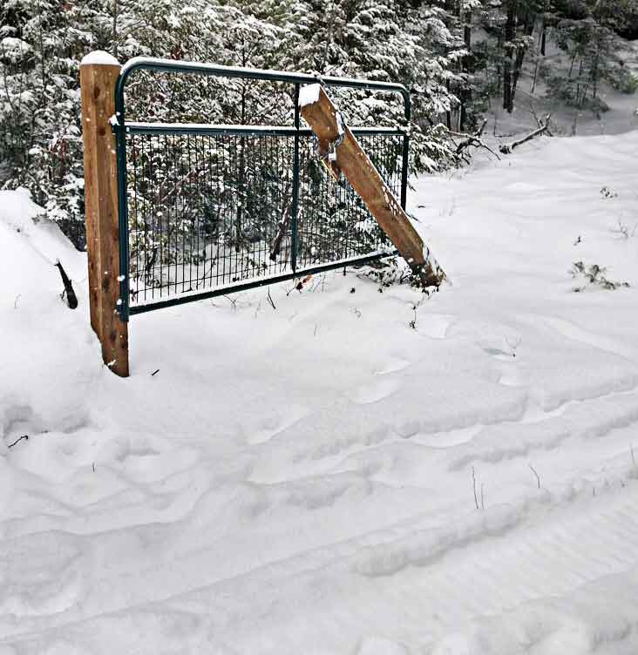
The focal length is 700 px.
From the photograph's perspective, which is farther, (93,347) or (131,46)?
(131,46)

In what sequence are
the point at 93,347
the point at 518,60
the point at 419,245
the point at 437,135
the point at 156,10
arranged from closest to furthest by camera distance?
1. the point at 93,347
2. the point at 419,245
3. the point at 156,10
4. the point at 437,135
5. the point at 518,60

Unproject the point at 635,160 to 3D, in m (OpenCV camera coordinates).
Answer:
(5.86, -3.09, 12.98)

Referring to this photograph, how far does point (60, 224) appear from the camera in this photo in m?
6.88

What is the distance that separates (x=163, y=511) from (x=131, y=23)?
8.12 m

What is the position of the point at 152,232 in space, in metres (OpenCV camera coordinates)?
(-1.17, -0.67, 4.91)

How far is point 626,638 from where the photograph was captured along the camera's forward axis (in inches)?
92.8

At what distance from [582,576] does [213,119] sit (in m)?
5.18

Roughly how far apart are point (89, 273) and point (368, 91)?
6.04m

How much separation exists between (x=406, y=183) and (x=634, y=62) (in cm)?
2206

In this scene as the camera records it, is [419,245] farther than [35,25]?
No

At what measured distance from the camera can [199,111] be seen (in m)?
6.40

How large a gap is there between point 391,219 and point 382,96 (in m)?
4.16

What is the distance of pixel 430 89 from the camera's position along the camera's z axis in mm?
13750

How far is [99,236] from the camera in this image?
3.87 metres

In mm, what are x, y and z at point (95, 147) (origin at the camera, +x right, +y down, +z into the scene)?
(-1191, -959, 3736)

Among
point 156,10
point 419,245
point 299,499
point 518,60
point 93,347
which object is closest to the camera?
point 299,499

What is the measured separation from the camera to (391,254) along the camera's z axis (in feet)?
20.8

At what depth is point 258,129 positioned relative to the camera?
4715 millimetres

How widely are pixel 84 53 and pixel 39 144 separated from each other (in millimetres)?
1634

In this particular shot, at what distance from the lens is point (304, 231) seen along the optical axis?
5812 mm

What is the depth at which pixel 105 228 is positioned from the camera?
12.7 ft

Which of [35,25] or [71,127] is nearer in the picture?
[71,127]
